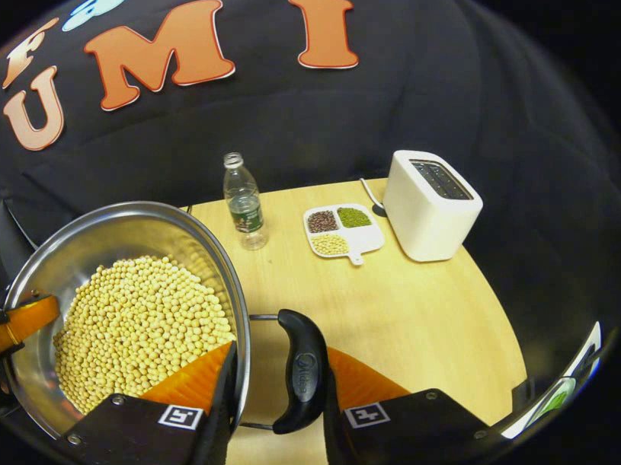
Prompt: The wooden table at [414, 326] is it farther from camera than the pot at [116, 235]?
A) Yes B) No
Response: A) Yes

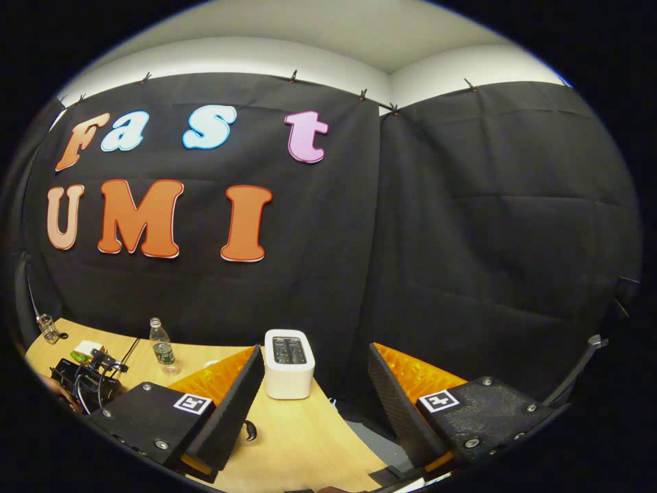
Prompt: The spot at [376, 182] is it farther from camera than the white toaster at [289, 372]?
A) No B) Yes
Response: B) Yes

